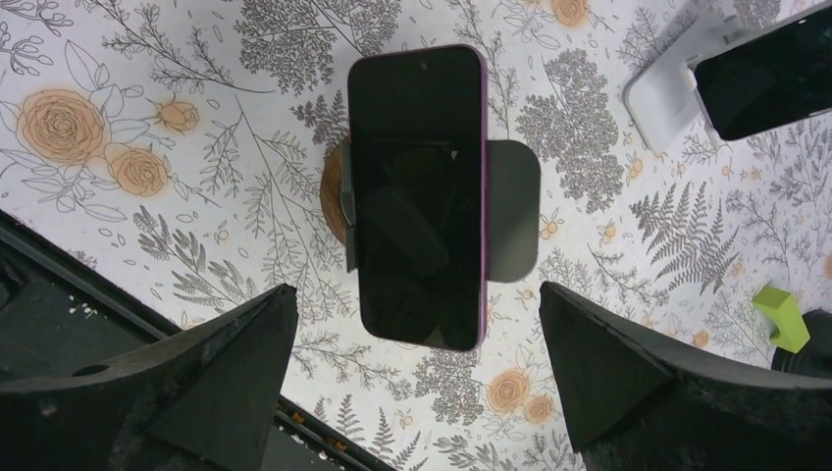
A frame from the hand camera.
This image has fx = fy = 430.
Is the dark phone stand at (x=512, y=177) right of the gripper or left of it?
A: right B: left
A
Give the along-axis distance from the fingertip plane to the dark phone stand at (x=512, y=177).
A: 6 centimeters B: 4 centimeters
A
